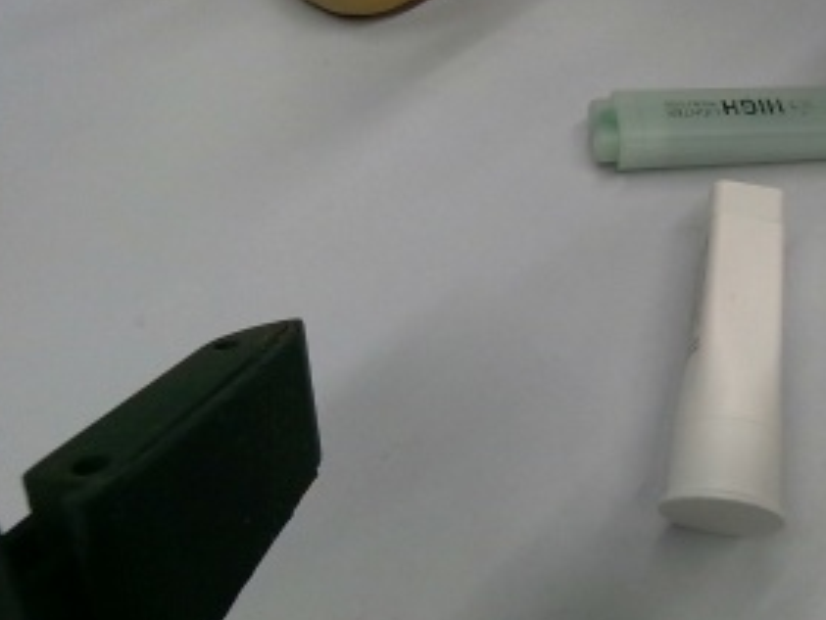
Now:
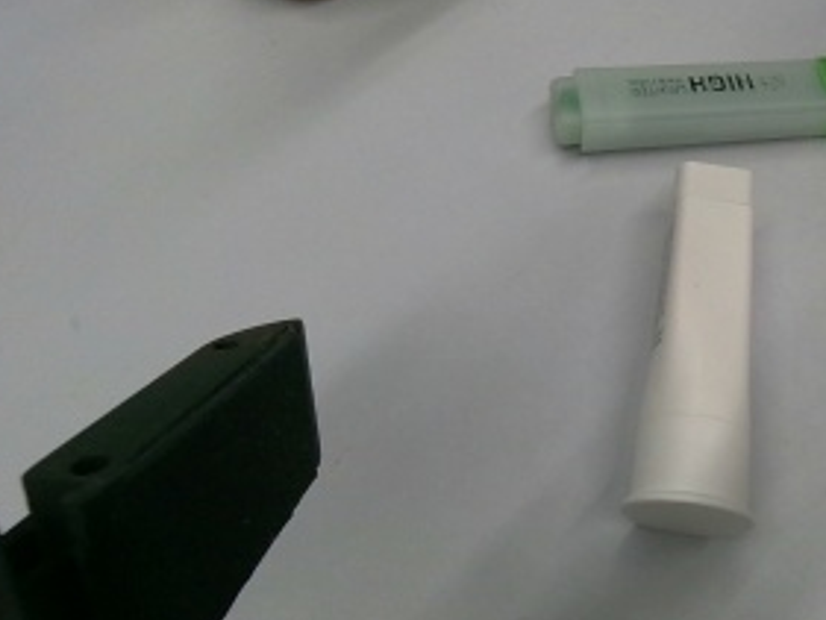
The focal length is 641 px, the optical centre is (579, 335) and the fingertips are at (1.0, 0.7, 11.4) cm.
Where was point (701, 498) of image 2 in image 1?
[736, 495]
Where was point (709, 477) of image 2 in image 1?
[744, 476]
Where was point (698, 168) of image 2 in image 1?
[731, 187]
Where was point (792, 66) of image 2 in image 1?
[820, 91]
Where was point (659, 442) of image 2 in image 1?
[695, 443]
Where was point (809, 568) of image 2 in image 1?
out of view
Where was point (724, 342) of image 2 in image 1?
[758, 350]
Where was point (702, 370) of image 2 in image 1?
[737, 376]
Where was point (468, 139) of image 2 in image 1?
[510, 156]
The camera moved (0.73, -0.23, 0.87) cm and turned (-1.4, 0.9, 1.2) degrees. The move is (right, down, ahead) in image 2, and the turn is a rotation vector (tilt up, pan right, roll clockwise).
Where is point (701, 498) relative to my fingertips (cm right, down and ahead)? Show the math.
Match in image 1: (736, 495)
Lens distortion: small
With the camera's turn undone = (736, 495) rotated by (1.4, -0.9, -1.2) degrees = (728, 475)
Parallax in x = 728 - 701 = 27 px
Pixels from centre = 728 - 579 = 149 px
Depth = (focal length * move right - pixels from centre * move ahead) / parallax = (641 * 0.73 - 149 * 0.87) / 27 = (467.93 - 129.63) / 27 = 338.3 / 27 = 12.5 cm
Right of the camera = (x - centre x) * depth / focal length = (701 - 579) * 12.5 / 641 = 2.4 cm
Down from the camera = (y - centre y) * depth / focal length = (498 - 335) * 12.5 / 641 = 3.2 cm
Offset = (right, down, depth) - fingertips = (2.4, 3.2, 12.5) - (1.0, 0.7, 11.4) = (1.4, 2.5, 1.1) cm
Would the fingertips close on that exact spot? no
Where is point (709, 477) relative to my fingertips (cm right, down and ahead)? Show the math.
Match in image 1: (744, 476)
Lens distortion: small
With the camera's turn undone = (744, 476) rotated by (1.4, -0.9, -1.2) degrees = (735, 456)
Parallax in x = 735 - 709 = 26 px
Pixels from centre = 735 - 579 = 156 px
Depth = (focal length * move right - pixels from centre * move ahead) / parallax = (641 * 0.73 - 156 * 0.87) / 26 = (467.93 - 135.72) / 26 = 332.21 / 26 = 12.8 cm
Right of the camera = (x - centre x) * depth / focal length = (709 - 579) * 12.8 / 641 = 2.6 cm
Down from the camera = (y - centre y) * depth / focal length = (477 - 335) * 12.8 / 641 = 2.8 cm
Offset = (right, down, depth) - fingertips = (2.6, 2.8, 12.8) - (1.0, 0.7, 11.4) = (1.6, 2.1, 1.4) cm
Would the fingertips close on that exact spot? no
